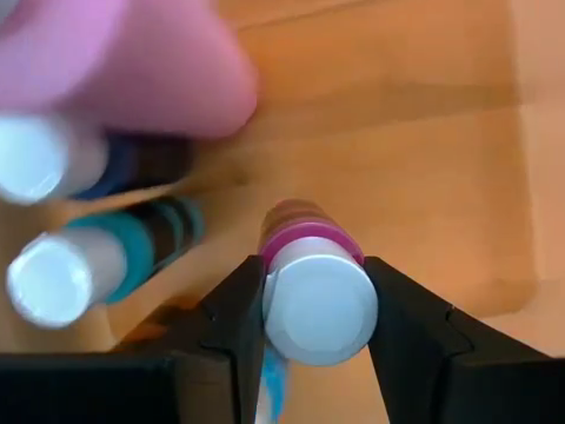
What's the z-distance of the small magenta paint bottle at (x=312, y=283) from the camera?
Roughly 8.6 cm
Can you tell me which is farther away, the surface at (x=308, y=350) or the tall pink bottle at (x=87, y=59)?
The surface at (x=308, y=350)
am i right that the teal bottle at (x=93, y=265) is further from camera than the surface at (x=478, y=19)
No
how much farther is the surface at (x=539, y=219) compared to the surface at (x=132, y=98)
Roughly 10.2 cm
